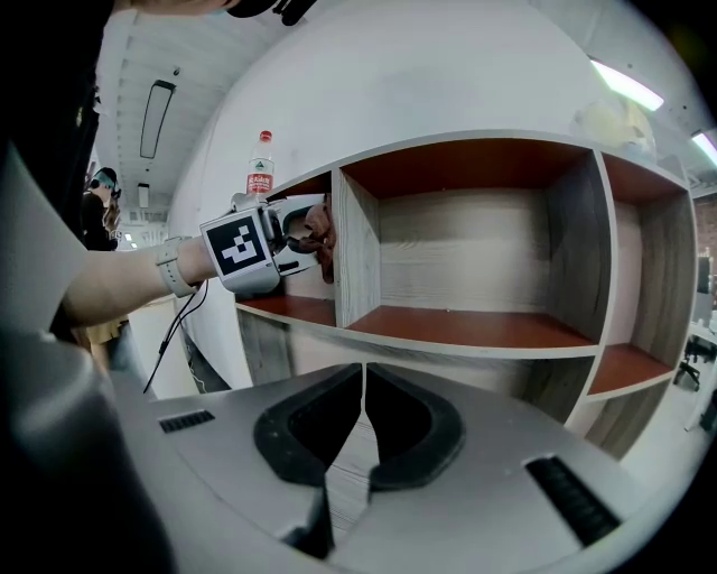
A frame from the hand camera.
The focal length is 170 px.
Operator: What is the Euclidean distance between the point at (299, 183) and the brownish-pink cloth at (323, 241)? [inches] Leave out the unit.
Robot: 4
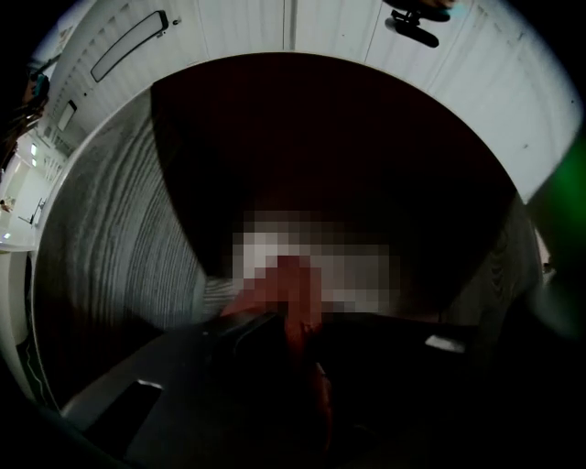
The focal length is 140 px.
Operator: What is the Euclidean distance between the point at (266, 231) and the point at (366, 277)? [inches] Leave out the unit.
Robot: 5
